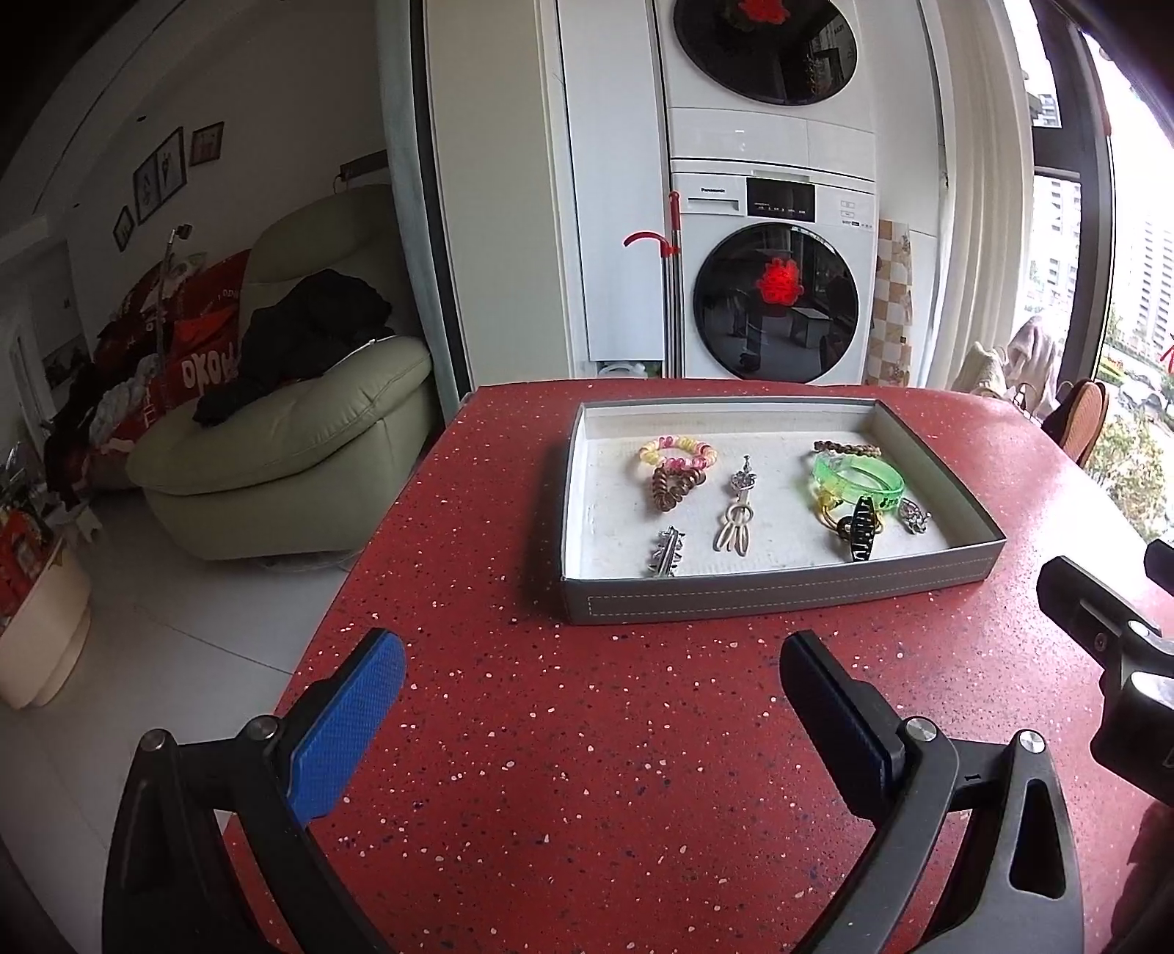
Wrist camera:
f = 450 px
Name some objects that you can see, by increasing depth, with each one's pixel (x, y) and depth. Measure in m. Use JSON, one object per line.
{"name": "silver keychain", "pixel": [666, 557], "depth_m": 0.266}
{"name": "silver keychain", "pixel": [913, 518], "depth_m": 0.270}
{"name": "gray shallow box", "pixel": [623, 560], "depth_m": 0.279}
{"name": "silver keychain", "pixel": [734, 534], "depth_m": 0.284}
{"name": "green bracelet", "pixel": [847, 478], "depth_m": 0.311}
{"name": "brown spiral hair tie", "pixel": [668, 487], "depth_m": 0.314}
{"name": "yellow pink bead bracelet", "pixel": [704, 456], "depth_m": 0.352}
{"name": "green leather armchair", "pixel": [317, 464], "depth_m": 0.845}
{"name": "black jacket", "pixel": [329, 314], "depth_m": 0.994}
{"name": "white washing machine", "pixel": [778, 266], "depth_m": 1.049}

